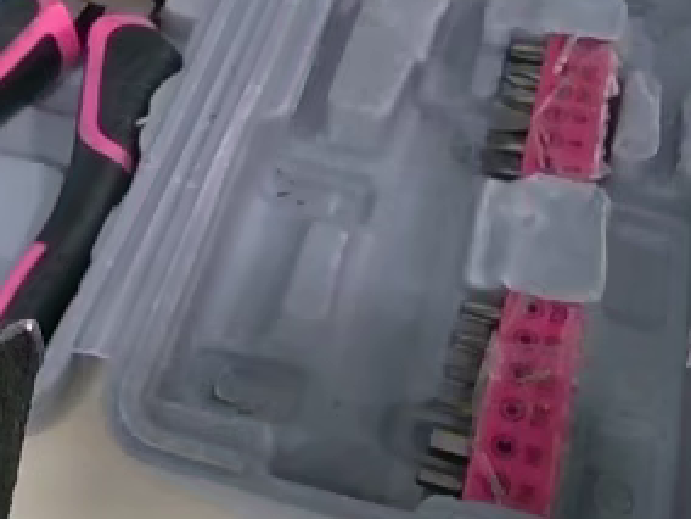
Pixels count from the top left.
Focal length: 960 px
d(the point at (490,6), the point at (178,171)) (cm): 9.5
distance from the point at (273,483) to the point at (57,101) (cm): 11.4
the point at (57,101) range from camera (cm): 22.9
depth of the point at (490,6) (cm): 25.0
the point at (409,244) distance from lens (cm): 21.2
proximity winner the point at (127,1) vs the point at (273,483): point at (273,483)
